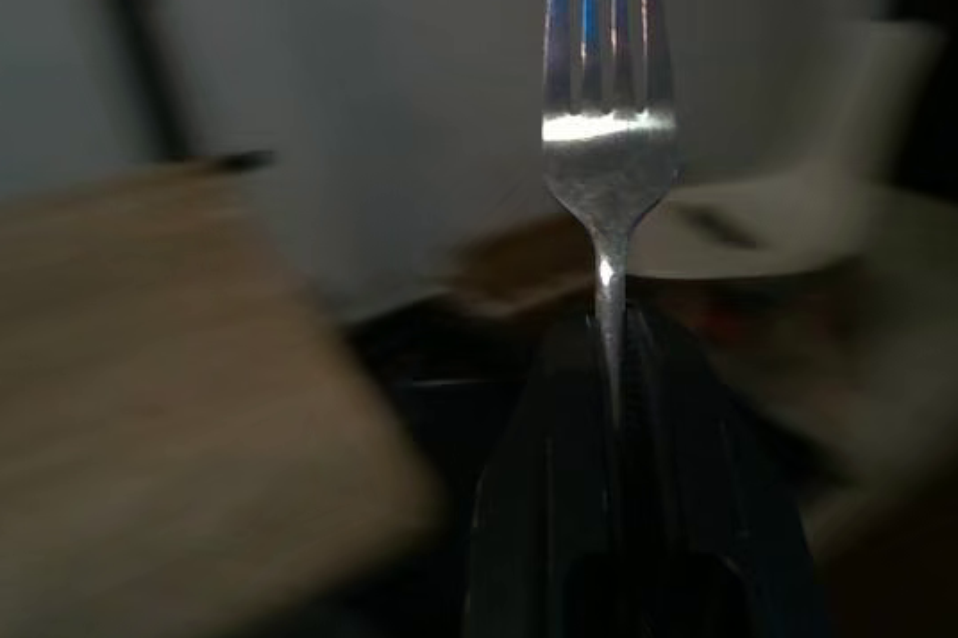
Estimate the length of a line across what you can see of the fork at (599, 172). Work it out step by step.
Actual span: about 2.2 cm
Endpoints: (546, 177), (679, 165)
Span in the image = sqrt((679 - 546)^2 + (177 - 165)^2) = 134 px
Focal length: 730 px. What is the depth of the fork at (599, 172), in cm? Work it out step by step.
Depth = focal length * actual span / span in the image = 730 * 2.2 / 134 = 12.0 cm
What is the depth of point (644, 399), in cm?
8.2
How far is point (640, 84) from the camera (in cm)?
12.4
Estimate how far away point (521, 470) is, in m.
0.073
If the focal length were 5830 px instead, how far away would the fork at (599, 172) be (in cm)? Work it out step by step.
Depth = focal length * actual span / span in the image = 5830 * 2.2 / 134 = 95.7 cm
